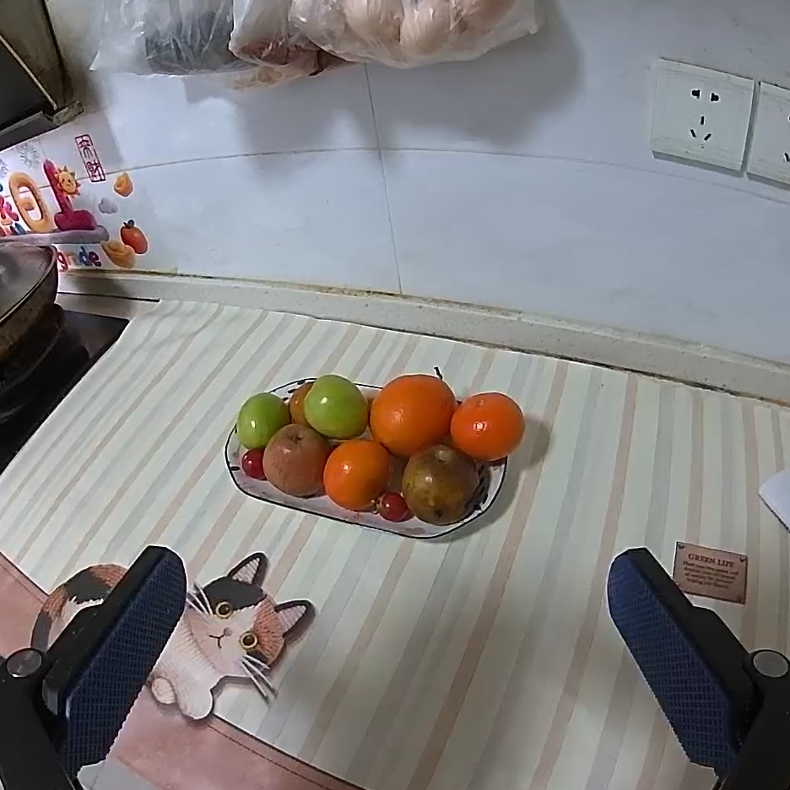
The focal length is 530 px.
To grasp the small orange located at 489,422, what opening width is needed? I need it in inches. About 2.4 inches.
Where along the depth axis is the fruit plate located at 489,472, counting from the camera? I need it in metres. About 0.451 metres.
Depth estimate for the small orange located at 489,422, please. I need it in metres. About 0.423 metres.
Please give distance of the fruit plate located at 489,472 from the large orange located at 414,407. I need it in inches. About 3.4 inches.
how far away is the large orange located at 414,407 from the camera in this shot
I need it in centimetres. About 44.5 centimetres.
